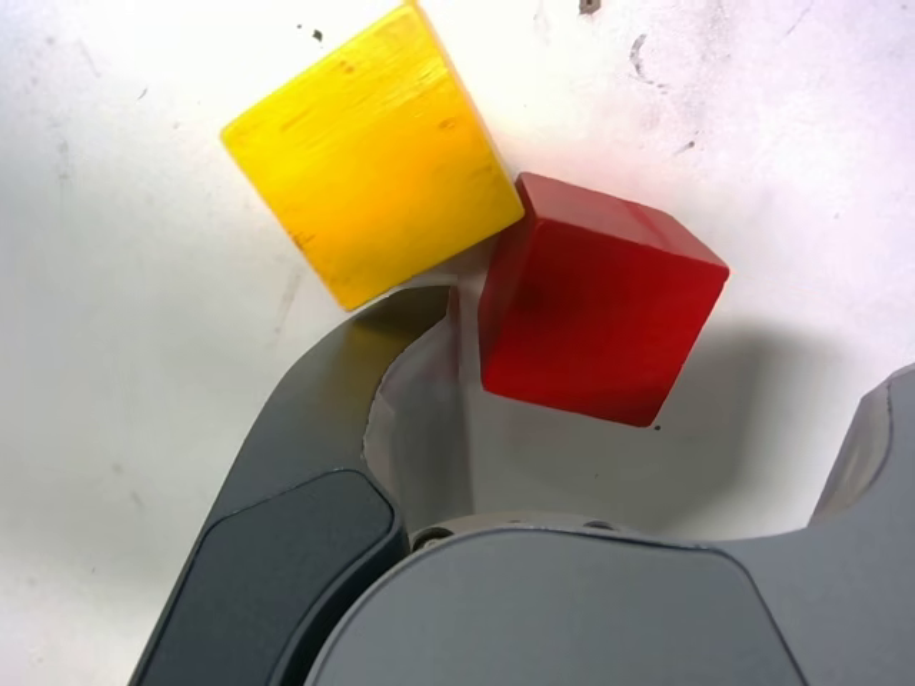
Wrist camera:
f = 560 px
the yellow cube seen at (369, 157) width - 0.040m
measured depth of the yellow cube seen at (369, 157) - 0.097m
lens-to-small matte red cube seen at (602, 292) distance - 0.109m
